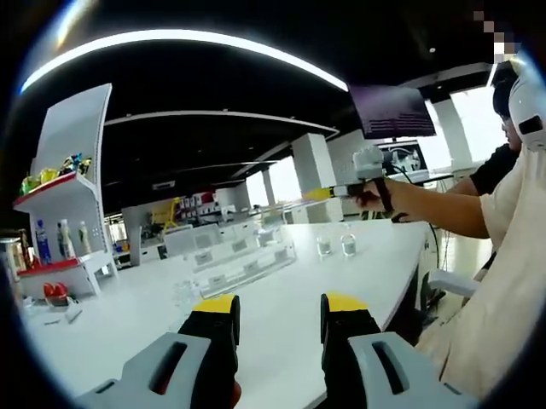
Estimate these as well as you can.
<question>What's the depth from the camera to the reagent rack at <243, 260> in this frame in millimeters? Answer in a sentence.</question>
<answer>Measured from the camera, the reagent rack at <243, 260> is 498mm away.</answer>
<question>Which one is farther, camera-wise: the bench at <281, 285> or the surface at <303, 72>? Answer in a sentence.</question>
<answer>For the bench at <281, 285> versus the surface at <303, 72>, the deeper object is the surface at <303, 72>.</answer>
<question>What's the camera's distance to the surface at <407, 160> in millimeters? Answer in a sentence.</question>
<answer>The surface at <407, 160> sits 853mm from the camera.</answer>
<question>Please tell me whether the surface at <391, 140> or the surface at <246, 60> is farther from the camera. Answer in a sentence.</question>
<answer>Looking at the surface at <391, 140> and the surface at <246, 60>, the one further back is the surface at <246, 60>.</answer>
